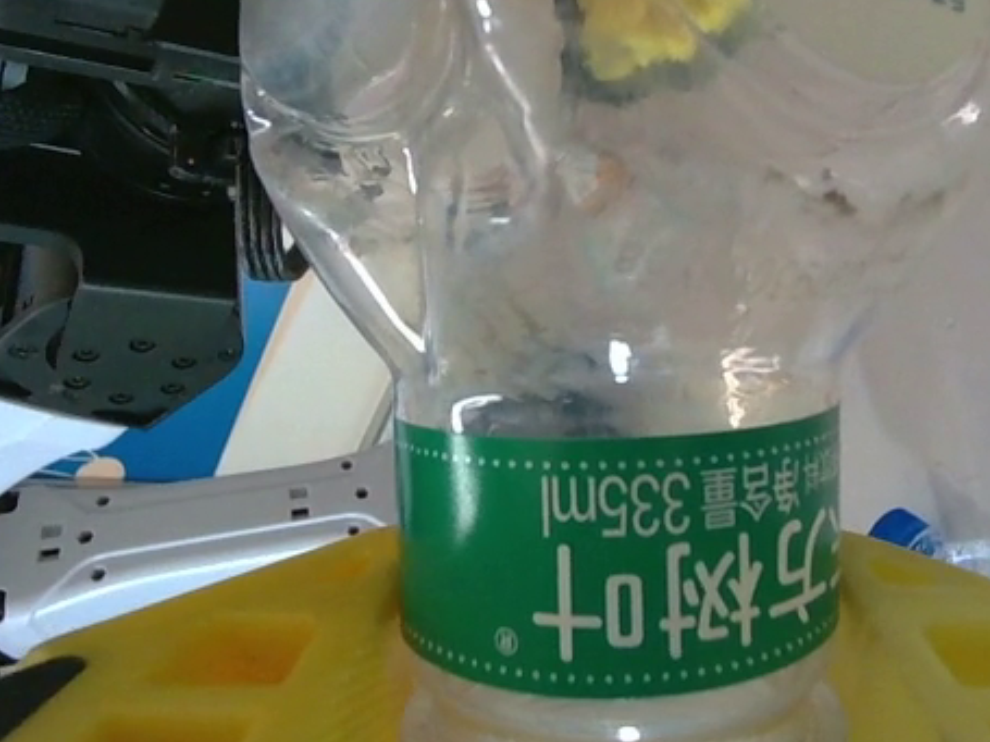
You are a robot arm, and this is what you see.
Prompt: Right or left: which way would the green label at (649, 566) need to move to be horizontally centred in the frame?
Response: Left

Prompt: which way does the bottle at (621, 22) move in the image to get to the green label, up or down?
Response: Down

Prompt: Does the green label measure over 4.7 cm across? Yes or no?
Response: No

